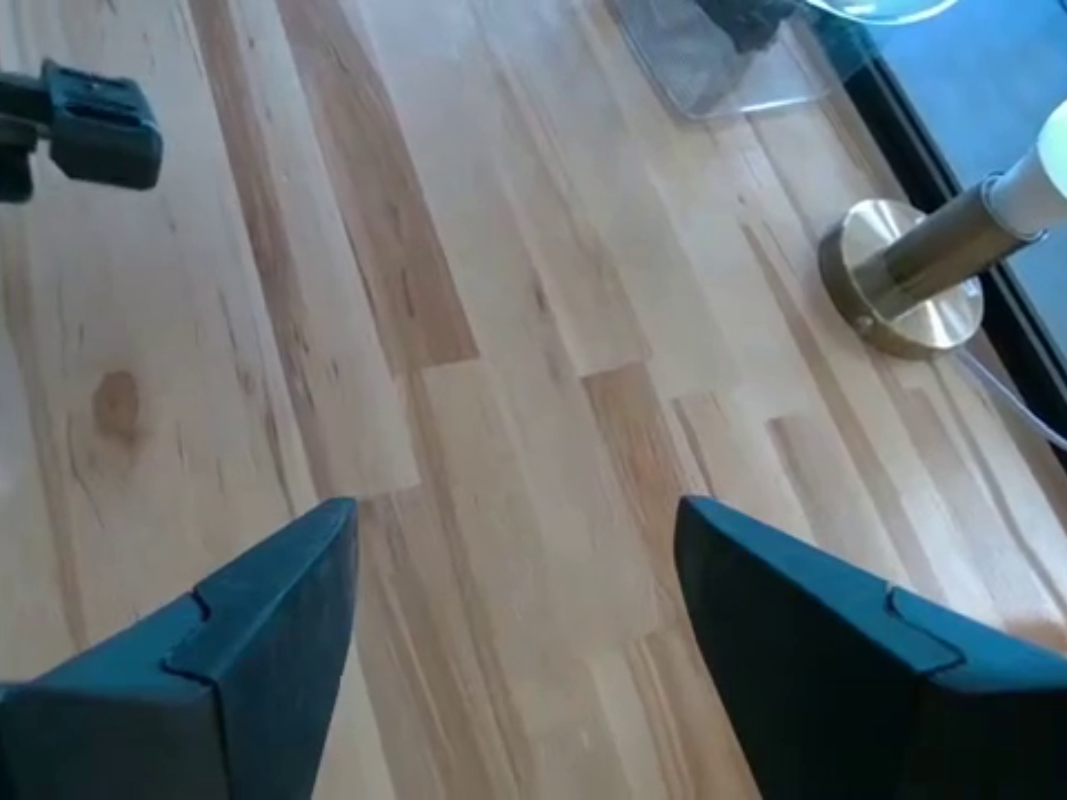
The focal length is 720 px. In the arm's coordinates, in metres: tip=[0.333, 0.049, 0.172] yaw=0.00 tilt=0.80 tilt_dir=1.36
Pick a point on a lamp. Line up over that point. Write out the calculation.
Lamp: pixel (903, 258)
Spot straight below the gripper: (389, 643)
Error right in the picture ≈ 0.273 m
Error up in the picture ≈ 0.205 m
Picture right, in the arm's axes = (cos(yaw), sin(yaw)) = (cos(0.00), sin(0.00)) = (1.000, 0.000)
Picture up, in the arm's axes = (-sin(yaw), cos(yaw)) = (0.000, 1.000)
Move = error right * picture right + error up * picture up = 0.273 * (1.000, 0.000) + 0.205 * (0.000, 1.000) = (0.273, 0.205) m
Target = tip + move = (0.333, 0.049) + (0.273, 0.205) = (0.606, 0.254) m
Distance to move = sqrt(0.273^2 + 0.205^2) = 0.341 m
Already lined up (within 0.02 m)? 0.341 >= 0.02, so no
